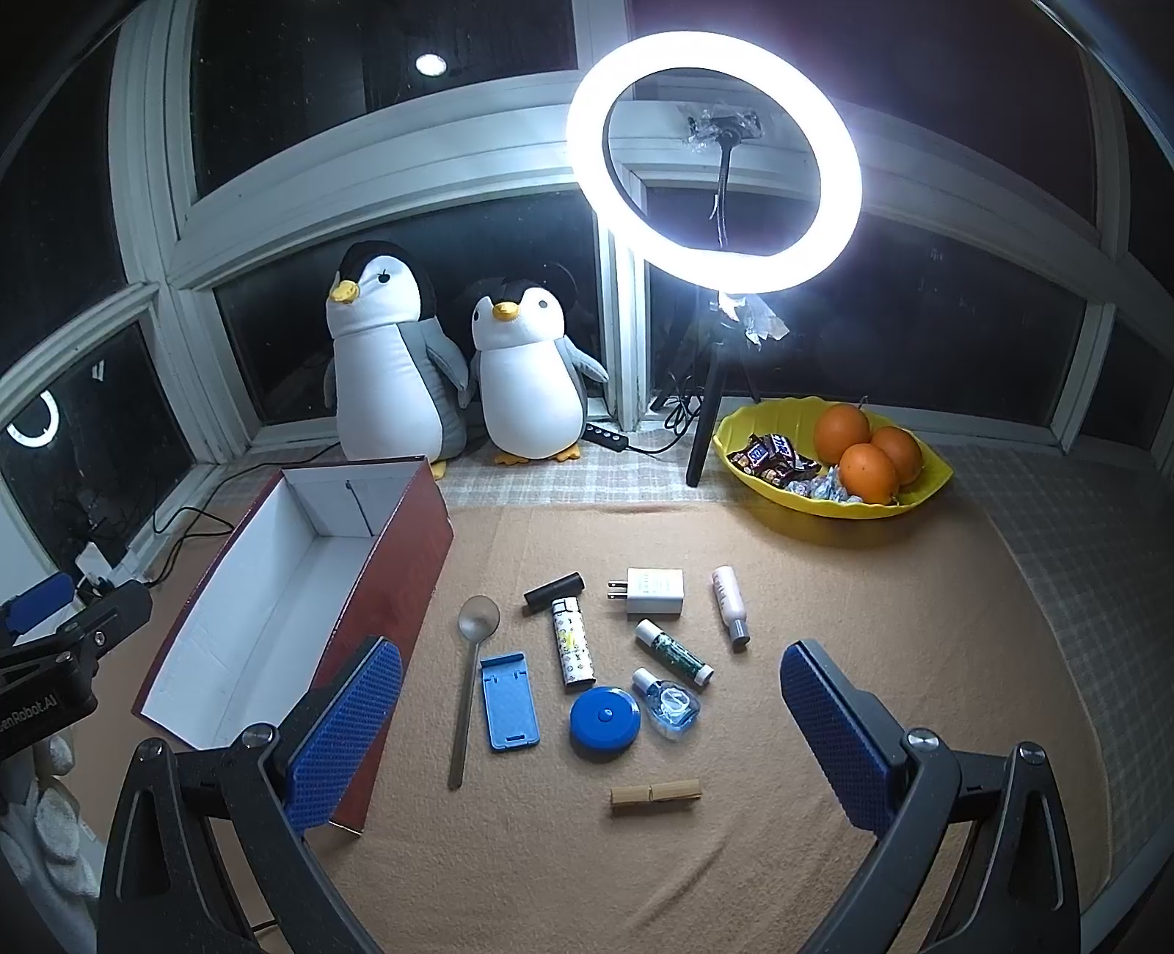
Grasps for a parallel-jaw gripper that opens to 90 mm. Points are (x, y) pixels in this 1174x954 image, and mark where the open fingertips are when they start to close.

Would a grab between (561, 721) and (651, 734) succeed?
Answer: Yes

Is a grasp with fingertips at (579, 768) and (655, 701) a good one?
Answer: No

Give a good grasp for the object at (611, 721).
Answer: [[602, 768], [618, 682]]

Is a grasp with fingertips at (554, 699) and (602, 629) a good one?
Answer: Yes

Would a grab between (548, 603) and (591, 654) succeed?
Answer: No

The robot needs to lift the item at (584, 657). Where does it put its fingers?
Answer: [[543, 645], [597, 624]]

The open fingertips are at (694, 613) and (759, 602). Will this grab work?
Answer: Yes

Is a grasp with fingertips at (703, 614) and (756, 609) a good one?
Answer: Yes

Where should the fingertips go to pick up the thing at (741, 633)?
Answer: [[707, 613], [750, 606]]

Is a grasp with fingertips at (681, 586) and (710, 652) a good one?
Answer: No

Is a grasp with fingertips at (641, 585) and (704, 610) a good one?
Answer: No

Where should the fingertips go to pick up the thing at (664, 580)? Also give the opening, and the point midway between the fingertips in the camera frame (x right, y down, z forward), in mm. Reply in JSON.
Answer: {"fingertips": [[609, 578], [702, 599]], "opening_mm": 85, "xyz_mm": [58, 70, 390]}

